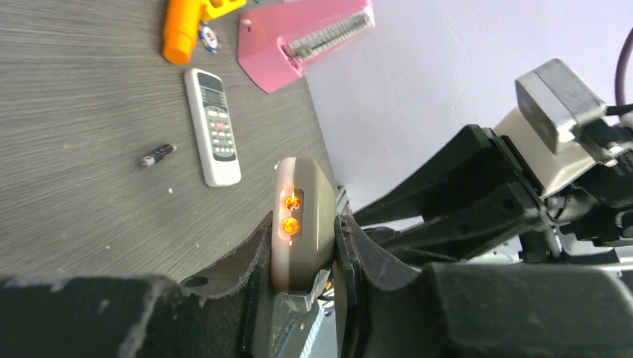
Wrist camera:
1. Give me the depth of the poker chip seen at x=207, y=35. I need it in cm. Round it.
Approx. 41cm
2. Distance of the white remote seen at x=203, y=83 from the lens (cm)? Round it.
Approx. 36cm
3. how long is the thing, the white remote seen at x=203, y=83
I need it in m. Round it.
Approx. 0.13m
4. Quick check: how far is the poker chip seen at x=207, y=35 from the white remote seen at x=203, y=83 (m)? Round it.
Approx. 0.10m
